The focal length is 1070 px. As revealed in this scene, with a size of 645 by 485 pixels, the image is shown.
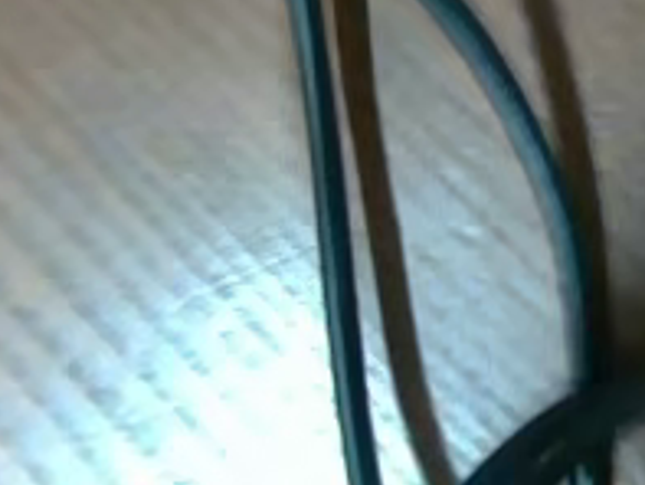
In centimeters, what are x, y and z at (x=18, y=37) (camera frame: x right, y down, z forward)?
(-4.4, -3.1, 17.5)

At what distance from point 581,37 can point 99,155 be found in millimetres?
75

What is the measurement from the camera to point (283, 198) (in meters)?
0.161

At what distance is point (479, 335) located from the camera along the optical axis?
0.152 meters

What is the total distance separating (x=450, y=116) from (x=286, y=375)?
4.5 centimetres

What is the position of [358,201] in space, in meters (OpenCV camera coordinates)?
(0.006, -0.006, 0.157)

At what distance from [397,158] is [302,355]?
3.2 cm

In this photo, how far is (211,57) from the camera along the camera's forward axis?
0.164 metres

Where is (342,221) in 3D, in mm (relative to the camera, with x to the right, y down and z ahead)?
(3, -3, 158)

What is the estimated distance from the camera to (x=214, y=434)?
0.168 m

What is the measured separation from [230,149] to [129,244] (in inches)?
0.85

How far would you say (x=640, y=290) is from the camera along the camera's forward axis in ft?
0.469

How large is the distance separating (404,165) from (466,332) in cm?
2.6

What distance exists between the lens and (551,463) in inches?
5.85

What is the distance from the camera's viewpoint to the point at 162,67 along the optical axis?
0.167m

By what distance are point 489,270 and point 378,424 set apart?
0.092 feet

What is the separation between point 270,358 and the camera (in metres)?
0.164

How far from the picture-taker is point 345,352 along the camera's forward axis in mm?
159
